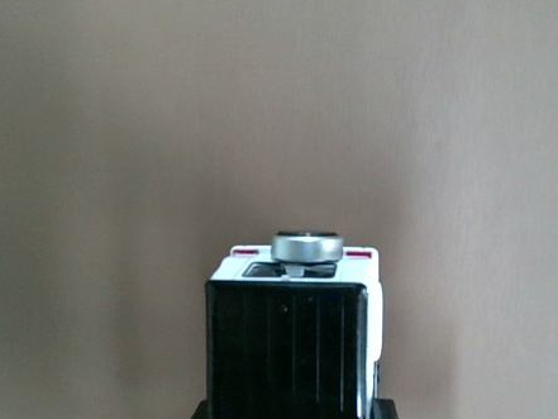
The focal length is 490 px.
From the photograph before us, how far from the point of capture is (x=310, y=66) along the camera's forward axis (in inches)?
6.57

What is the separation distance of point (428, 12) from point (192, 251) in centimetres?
11.3

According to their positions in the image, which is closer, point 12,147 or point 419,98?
point 419,98

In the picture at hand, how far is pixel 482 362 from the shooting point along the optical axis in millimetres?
158

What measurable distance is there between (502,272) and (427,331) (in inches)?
1.26

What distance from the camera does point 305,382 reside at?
0.384 ft

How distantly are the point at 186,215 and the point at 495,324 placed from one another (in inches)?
4.43

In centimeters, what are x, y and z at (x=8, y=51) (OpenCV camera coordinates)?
(-9.5, -5.6, 18.6)

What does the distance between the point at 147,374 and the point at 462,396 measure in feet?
0.368

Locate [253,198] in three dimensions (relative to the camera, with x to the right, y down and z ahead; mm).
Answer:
(-8, -4, 171)

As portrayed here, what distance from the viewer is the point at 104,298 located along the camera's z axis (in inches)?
7.16

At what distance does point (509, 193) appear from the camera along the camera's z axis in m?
0.156

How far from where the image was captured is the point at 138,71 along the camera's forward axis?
178 millimetres

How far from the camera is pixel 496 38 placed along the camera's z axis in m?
0.156

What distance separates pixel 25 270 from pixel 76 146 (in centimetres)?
5.0

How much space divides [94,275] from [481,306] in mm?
137

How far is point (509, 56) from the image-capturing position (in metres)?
0.155

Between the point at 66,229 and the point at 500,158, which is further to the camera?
the point at 66,229

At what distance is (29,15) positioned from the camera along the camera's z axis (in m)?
0.185

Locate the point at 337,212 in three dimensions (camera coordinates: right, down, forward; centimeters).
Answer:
(2.0, 0.1, 16.6)

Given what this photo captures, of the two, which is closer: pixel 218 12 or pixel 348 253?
pixel 348 253
